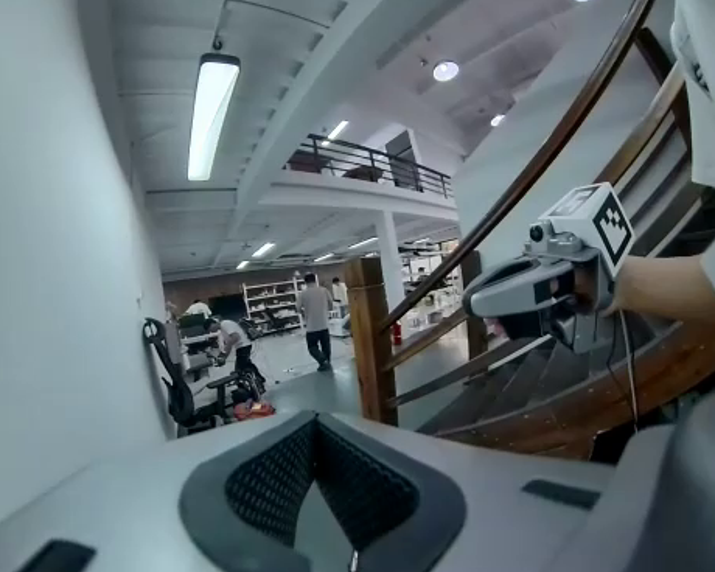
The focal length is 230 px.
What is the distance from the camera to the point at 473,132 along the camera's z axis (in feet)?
15.904

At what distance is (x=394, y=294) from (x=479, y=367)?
340.2 centimetres

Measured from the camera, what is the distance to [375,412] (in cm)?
127.3

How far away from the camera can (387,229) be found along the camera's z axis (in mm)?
4240

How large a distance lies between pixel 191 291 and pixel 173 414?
3802 millimetres

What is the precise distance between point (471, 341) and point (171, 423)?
2.895 m

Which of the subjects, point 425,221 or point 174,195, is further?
point 425,221

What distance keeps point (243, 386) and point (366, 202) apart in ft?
11.235

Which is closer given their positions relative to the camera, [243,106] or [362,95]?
[243,106]

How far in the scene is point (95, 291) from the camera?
23.05 inches

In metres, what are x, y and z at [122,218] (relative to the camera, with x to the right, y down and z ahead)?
(-1.520, -0.491, 1.049)

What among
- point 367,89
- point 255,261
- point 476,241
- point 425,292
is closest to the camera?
point 476,241

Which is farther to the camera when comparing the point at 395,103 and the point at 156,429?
the point at 395,103

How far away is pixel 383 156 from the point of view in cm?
472.4

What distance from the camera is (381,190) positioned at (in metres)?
4.195

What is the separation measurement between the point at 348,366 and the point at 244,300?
8.824 ft

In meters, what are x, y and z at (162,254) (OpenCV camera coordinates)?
(-3.612, -0.671, 3.451)

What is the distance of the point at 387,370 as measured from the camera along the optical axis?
1.277 metres

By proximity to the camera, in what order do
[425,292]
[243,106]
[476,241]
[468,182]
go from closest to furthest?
[476,241], [425,292], [243,106], [468,182]

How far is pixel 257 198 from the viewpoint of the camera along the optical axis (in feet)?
8.928

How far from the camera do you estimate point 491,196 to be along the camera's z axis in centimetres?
207.3

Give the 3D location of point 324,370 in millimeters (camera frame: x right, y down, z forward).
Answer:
(-487, 1300, 3410)

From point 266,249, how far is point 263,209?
4.517 ft
